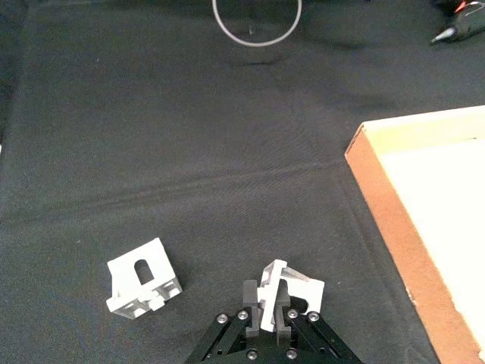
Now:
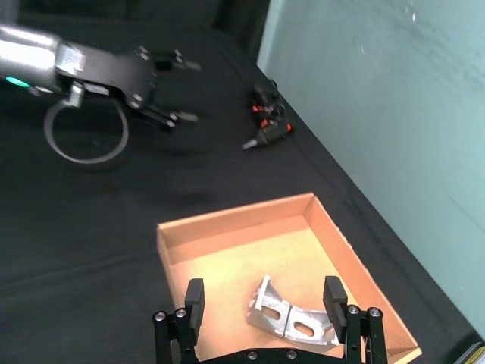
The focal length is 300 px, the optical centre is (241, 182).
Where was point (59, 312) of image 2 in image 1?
[245, 219]
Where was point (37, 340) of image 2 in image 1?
[228, 247]
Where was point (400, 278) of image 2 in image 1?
out of view
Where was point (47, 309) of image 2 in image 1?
[232, 214]
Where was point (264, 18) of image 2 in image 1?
out of view
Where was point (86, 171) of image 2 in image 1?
[246, 63]
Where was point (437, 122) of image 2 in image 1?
out of view
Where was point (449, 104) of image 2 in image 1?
out of view
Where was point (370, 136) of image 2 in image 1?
out of view
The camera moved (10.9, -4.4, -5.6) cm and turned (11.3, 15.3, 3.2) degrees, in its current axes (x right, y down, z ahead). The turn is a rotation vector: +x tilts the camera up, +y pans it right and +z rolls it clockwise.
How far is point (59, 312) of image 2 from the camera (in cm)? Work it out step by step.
Match in image 1: (245, 219)
Lens distortion: small
With the camera's turn undone = (245, 219) rotated by (-11.3, -15.3, -3.2) degrees = (165, 286)
Disparity in x = 165 - 59 = 106 px
Pixels from centre = 165 - 241 = -76 px
Depth = (focal length * move right - pixels from centre * move ahead) / disparity = (300 * 10.9 - (-76) * (-5.6)) / 106 = (3270 - 425.6) / 106 = 2844.4 / 106 = 26.8 cm
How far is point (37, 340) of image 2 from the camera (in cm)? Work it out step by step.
Match in image 1: (228, 247)
Lens distortion: small
With the camera's turn undone = (228, 247) rotated by (-11.3, -15.3, -3.2) degrees = (147, 321)
Disparity in x = 147 - 37 = 110 px
Pixels from centre = 147 - 241 = -94 px
Depth = (focal length * move right - pixels from centre * move ahead) / disparity = (300 * 10.9 - (-94) * (-5.6)) / 110 = (3270 - 526.4) / 110 = 2743.6 / 110 = 24.9 cm
